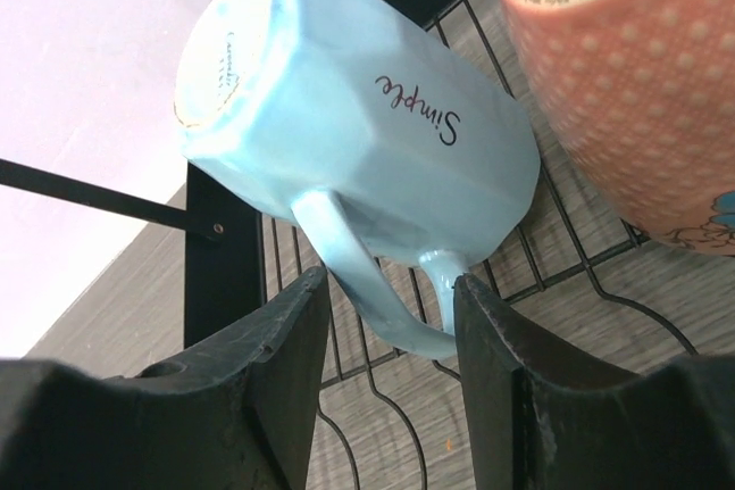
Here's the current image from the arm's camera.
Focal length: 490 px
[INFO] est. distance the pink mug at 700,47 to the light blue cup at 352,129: 8 centimeters.
